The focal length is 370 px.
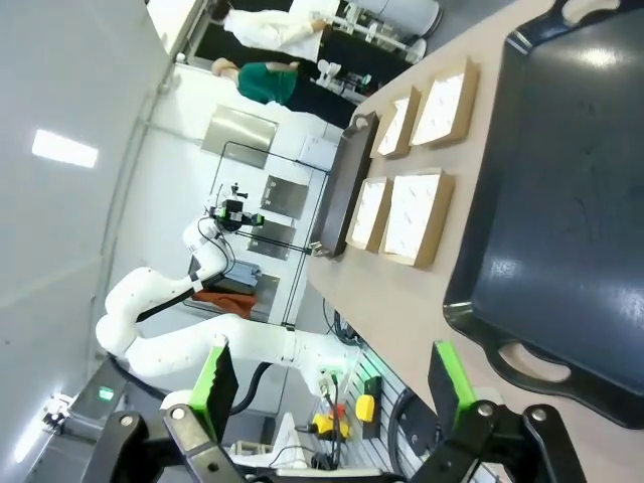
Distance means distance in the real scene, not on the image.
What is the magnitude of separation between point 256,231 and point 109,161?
1.82 metres

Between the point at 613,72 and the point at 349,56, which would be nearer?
the point at 613,72

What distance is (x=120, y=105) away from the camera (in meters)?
2.85

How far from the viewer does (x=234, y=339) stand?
932mm

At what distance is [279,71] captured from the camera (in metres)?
2.47

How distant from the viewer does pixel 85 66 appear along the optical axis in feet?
6.57

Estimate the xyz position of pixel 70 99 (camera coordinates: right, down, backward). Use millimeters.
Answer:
(-1824, -1072, -1997)

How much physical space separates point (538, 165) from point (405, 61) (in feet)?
8.33

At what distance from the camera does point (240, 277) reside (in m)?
3.97

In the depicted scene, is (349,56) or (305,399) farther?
(305,399)

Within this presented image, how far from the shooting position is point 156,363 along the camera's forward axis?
0.85 meters

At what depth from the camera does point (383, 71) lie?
2.46 m

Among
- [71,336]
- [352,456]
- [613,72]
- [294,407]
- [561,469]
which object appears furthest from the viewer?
[294,407]

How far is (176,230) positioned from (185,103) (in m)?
1.47

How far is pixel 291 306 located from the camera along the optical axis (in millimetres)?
4311

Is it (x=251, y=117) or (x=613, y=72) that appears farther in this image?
(x=251, y=117)

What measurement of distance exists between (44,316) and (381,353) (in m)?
3.08

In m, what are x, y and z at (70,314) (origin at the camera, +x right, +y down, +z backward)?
(-2.478, 0.629, -2.898)

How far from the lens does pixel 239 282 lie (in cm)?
393.9

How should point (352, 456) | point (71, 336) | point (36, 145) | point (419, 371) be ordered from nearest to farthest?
point (419, 371)
point (352, 456)
point (36, 145)
point (71, 336)

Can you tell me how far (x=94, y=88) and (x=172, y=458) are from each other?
310.7cm

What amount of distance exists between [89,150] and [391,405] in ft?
10.02

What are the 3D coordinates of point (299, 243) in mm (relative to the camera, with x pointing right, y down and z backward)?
(-320, -76, -4257)
